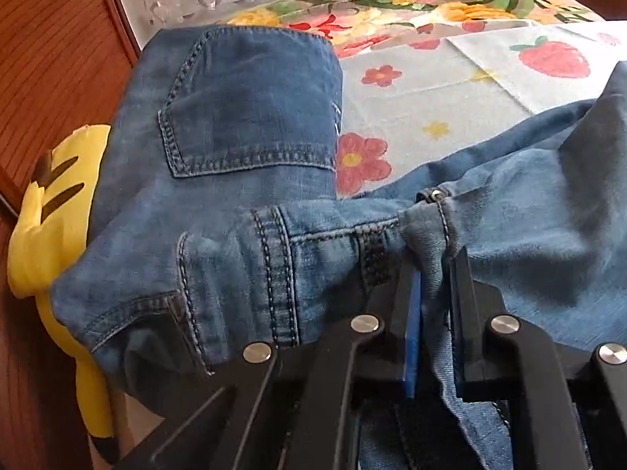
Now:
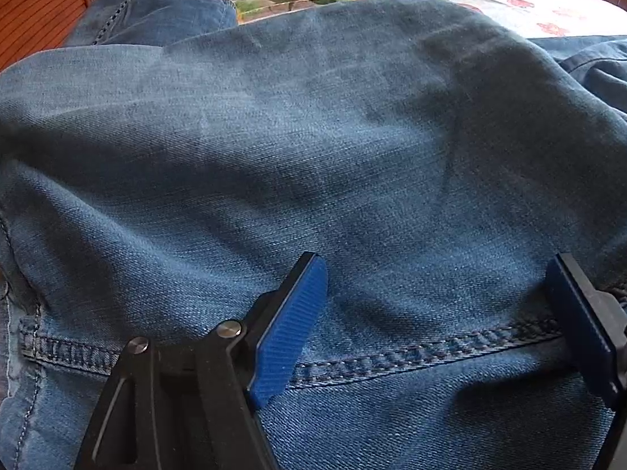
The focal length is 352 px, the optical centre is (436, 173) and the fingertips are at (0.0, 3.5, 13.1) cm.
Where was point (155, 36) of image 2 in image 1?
[269, 100]
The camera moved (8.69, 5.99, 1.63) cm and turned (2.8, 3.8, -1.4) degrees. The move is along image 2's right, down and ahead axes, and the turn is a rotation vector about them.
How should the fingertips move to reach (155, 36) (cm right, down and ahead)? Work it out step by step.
Match in image 1: (269, 100)
Lens distortion: too large to triangulate
Estimated depth: about 18.1 cm
Right of the camera: about -20.7 cm
Down from the camera: about -10.0 cm
Offset = (right, down, depth) - fingertips = (-20.7, -10.0, 18.1) - (0.0, 3.5, 13.1) = (-20.7, -13.5, 5.0) cm
Between the fingers? no
